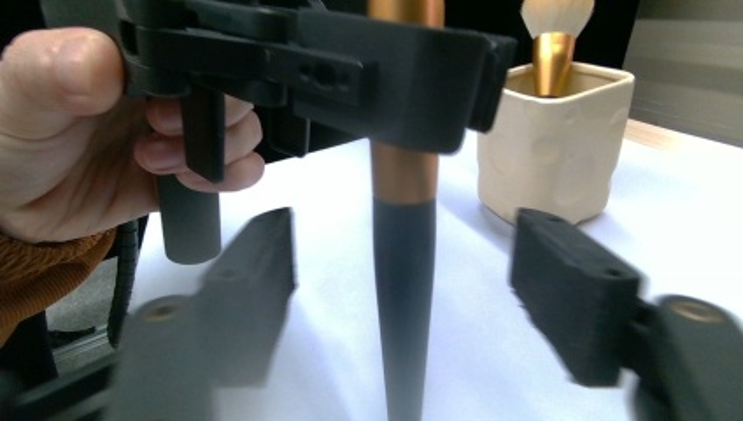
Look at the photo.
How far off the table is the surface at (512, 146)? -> 7.2 cm
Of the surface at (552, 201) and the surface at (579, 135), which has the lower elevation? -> The surface at (552, 201)
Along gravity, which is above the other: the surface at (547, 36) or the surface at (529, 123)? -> The surface at (547, 36)
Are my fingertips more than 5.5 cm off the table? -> Yes
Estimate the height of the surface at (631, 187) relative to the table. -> 0.0 cm
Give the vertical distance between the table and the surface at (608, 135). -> 7.5 cm
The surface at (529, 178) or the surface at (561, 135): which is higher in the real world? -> The surface at (561, 135)
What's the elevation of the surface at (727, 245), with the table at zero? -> 0.0 cm
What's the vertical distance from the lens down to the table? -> 18.9 cm
